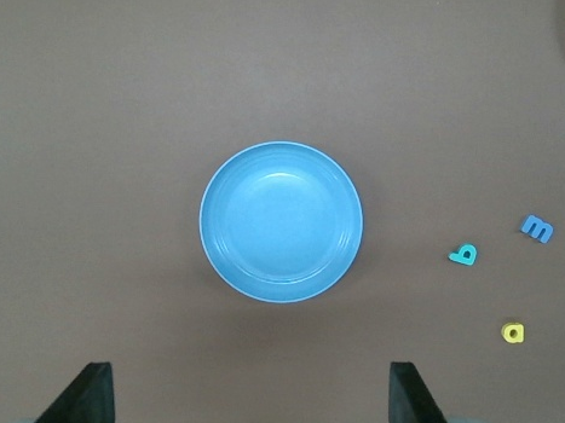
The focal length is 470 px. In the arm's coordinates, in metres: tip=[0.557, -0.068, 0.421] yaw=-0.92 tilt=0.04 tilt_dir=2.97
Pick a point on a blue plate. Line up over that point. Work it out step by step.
Blue plate: at (280, 208)
Going straight down, the gripper lands at: (284, 207)
Offset right in the image ≈ -0.005 m
Offset up in the image ≈ -0.002 m
Image right, in the arm's axes = (cos(yaw), sin(yaw)) = (cos(-0.92), sin(-0.92)) = (0.606, -0.796)
Image up, in the arm's axes = (-sin(yaw), cos(yaw)) = (0.796, 0.606)
Move = offset right × image right + offset up × image up = -0.005 × (0.606, -0.796) + (-0.002) × (0.796, 0.606) = (-0.005, 0.003) m
Target = tip + move = (0.557, -0.068) + (-0.005, 0.003) = (0.552, -0.065) m
Distance to move = √((-0.005)² + 0.003²) = 0.006 m
Lined up to begin with (within 0.02 m)? 0.006 < 0.02, so yes
